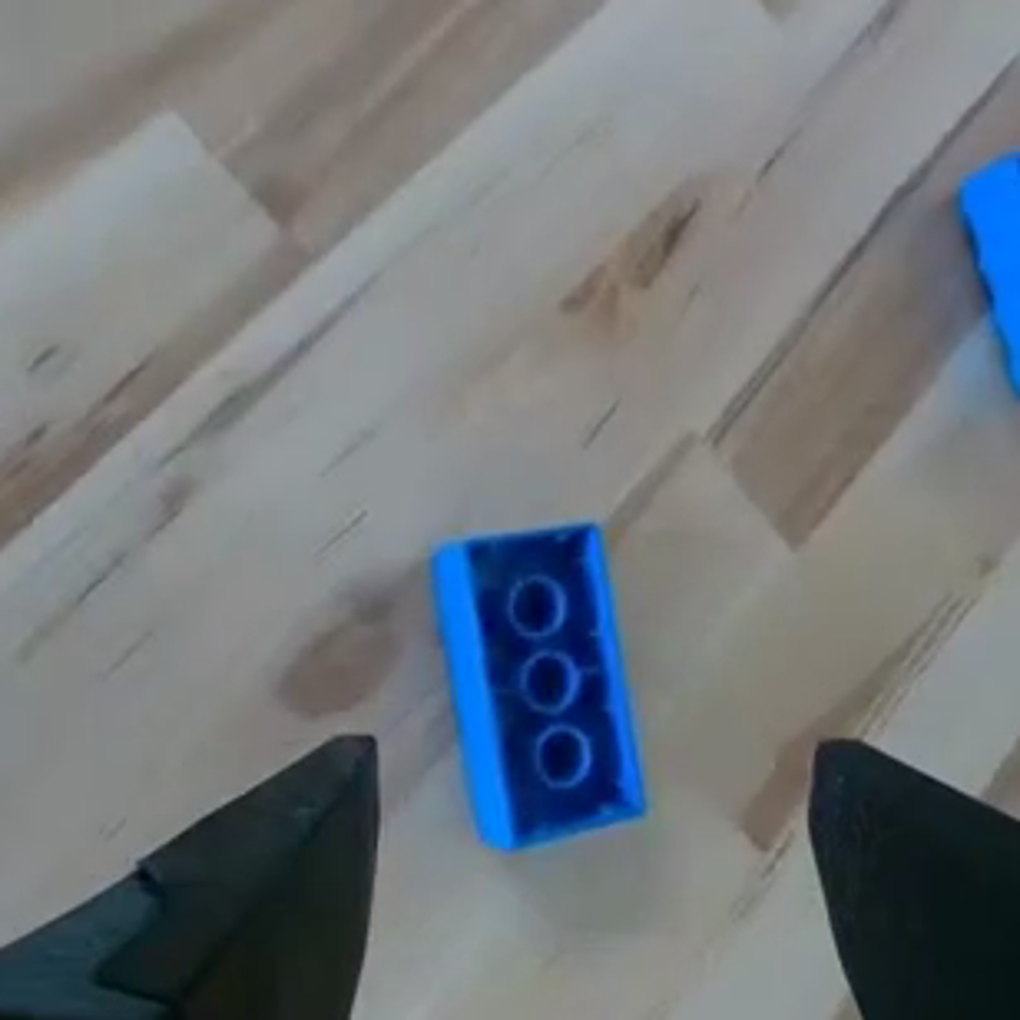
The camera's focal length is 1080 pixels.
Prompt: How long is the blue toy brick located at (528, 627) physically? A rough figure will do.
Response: It comes to about 6 centimeters.

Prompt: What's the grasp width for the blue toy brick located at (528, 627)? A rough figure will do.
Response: About 4 centimeters.

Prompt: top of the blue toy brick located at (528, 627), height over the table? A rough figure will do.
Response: Its top is 2 centimeters up.

